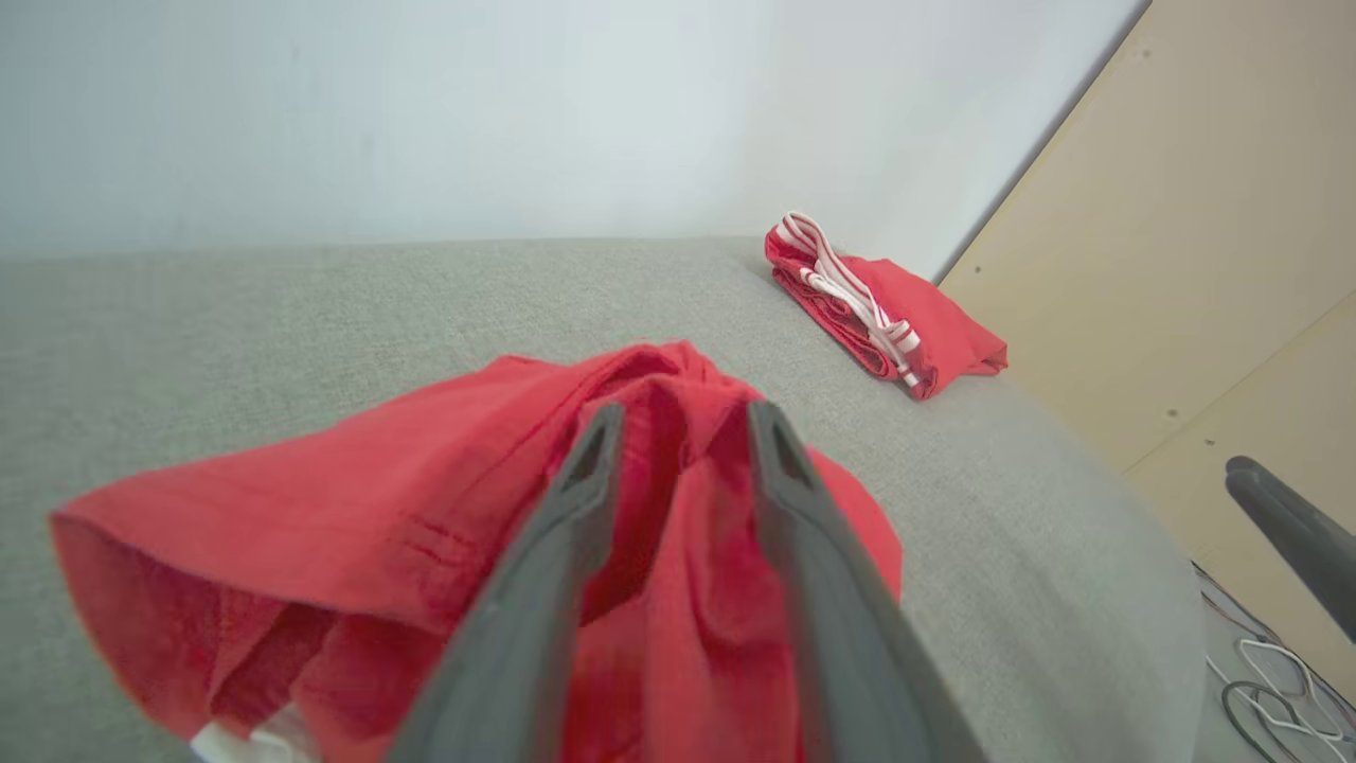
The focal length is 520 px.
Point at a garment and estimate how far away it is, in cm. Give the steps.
Pixel: (887, 314)
Endpoints: (775, 225), (959, 374)
Size in the image = sqrt((959 - 775)^2 + (374 - 225)^2) = 237 px
True size: about 18.9 cm
Depth = focal length * true size / size in the image = 520 * 18.9 / 237 = 41.5 cm
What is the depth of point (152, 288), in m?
0.208
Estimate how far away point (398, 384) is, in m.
0.211
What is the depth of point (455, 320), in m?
0.256
